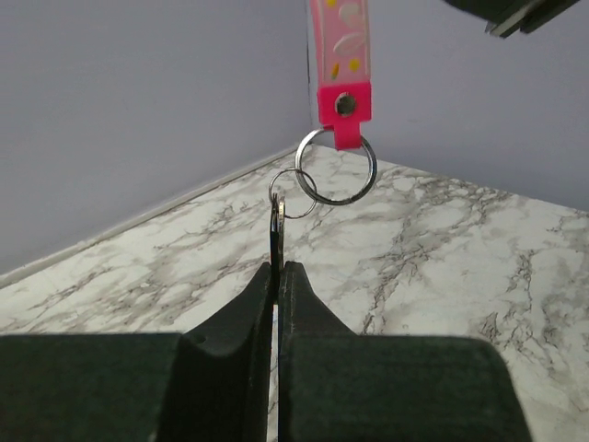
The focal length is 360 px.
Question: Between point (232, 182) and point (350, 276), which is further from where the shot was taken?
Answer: Point (232, 182) is deeper.

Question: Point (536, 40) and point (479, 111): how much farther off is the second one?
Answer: 9.2 centimetres.

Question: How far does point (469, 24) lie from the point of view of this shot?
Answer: Somewhere near 57.5 centimetres.

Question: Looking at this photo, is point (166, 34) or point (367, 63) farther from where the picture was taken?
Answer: Point (166, 34) is farther.

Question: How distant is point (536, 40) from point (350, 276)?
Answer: Somewhere around 45.2 centimetres.

